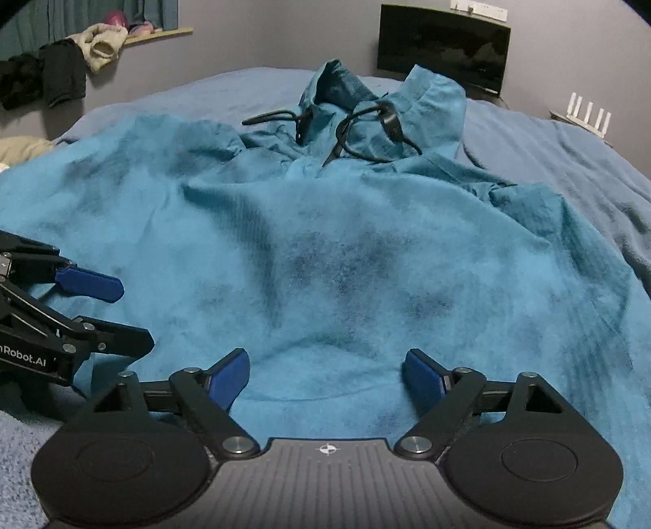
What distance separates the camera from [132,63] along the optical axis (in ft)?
4.146

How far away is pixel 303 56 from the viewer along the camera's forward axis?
1900 millimetres

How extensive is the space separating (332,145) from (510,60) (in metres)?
1.861

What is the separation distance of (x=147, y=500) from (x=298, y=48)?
265.5cm

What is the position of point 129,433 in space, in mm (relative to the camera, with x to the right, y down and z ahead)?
(-48, 36, 53)

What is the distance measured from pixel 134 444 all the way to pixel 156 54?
241.2 cm

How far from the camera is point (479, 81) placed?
133.8 cm

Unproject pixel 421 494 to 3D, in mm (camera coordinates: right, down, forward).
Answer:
(17, 40, 45)

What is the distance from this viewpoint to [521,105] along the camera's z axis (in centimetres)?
141.0

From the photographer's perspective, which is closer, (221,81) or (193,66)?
(221,81)

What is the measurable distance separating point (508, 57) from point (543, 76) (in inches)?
10.00

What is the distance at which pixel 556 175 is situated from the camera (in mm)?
441

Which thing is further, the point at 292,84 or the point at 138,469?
the point at 292,84

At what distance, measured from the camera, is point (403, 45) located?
1388 mm

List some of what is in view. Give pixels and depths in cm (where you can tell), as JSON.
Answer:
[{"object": "white router", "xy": [586, 114]}, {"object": "blue blanket", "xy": [549, 163], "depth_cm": 48.4}, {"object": "dark screen", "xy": [444, 53], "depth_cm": 131.6}, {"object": "large teal hoodie", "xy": [346, 265]}]

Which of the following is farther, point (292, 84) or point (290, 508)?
point (292, 84)

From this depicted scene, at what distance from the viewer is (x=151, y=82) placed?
4.886 feet

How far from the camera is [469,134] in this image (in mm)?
540
